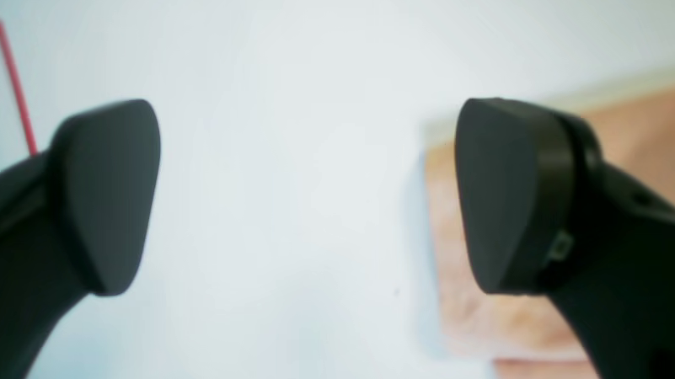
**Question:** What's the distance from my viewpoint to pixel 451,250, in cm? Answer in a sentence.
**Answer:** From the viewpoint of this photo, pixel 451,250 is 21.8 centimetres away.

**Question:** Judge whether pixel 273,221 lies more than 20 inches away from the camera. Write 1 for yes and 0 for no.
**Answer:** 0

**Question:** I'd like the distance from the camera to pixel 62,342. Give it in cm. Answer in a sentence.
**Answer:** Relative to the camera, pixel 62,342 sits at a depth of 35.0 centimetres.

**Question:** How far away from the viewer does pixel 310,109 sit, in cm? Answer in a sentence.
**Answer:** Pixel 310,109 sits 24.9 centimetres from the camera.

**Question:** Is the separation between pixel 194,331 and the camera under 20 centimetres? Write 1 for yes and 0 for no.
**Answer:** 0

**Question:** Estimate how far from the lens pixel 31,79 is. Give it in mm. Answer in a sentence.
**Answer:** From the viewpoint of this photo, pixel 31,79 is 371 millimetres away.

